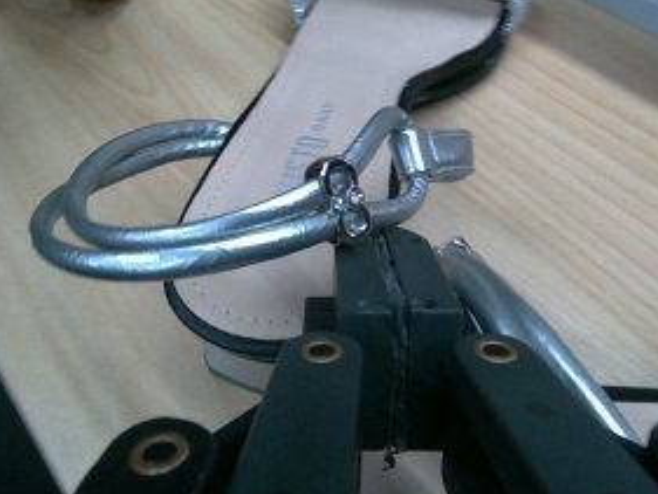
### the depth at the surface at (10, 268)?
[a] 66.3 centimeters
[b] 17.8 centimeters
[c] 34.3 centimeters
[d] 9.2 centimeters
[b]

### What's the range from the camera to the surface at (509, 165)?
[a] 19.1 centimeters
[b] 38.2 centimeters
[a]

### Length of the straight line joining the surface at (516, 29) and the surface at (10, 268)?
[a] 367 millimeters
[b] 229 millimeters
[b]

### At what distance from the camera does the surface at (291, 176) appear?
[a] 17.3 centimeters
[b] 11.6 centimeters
[a]

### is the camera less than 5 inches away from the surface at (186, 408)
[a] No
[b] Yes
[a]

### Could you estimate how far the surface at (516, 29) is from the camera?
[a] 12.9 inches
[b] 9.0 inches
[b]

